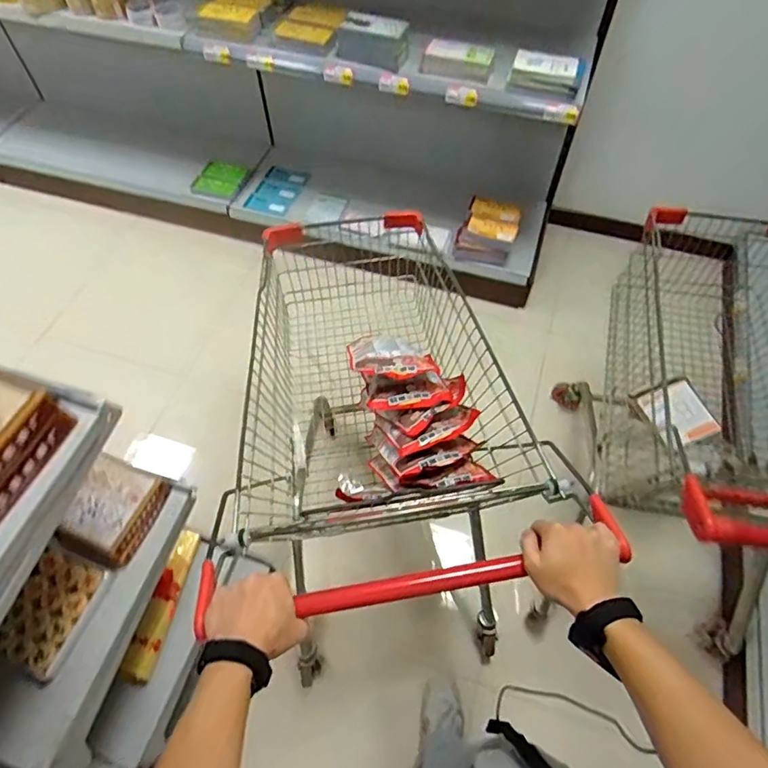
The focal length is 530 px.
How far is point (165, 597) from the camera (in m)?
0.969
